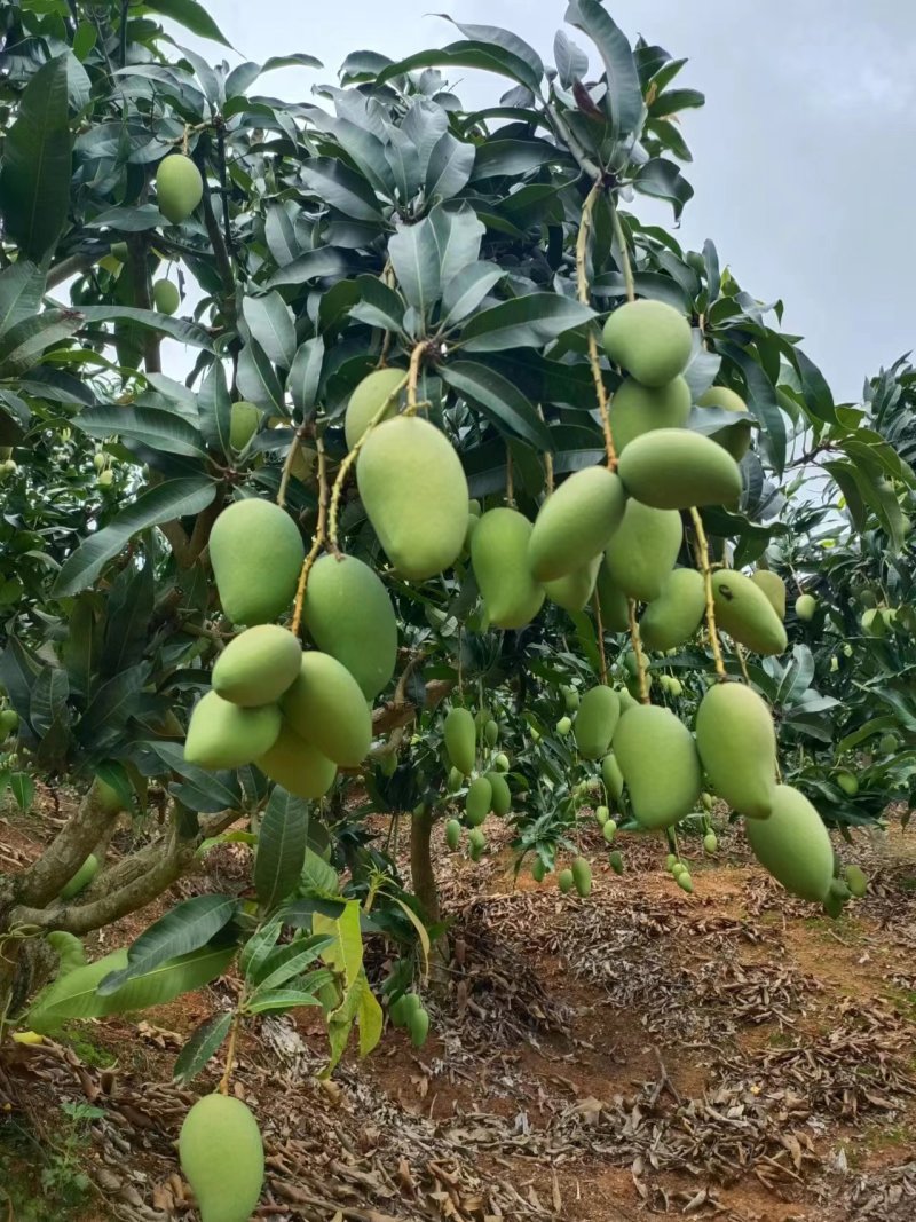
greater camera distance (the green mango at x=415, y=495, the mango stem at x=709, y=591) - The mango stem.
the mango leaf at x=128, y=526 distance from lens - 4.0 feet.
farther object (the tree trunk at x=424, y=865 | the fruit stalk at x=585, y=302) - The tree trunk.
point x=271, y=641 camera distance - 3.1 feet.
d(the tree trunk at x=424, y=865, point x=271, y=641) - 11.8 feet.
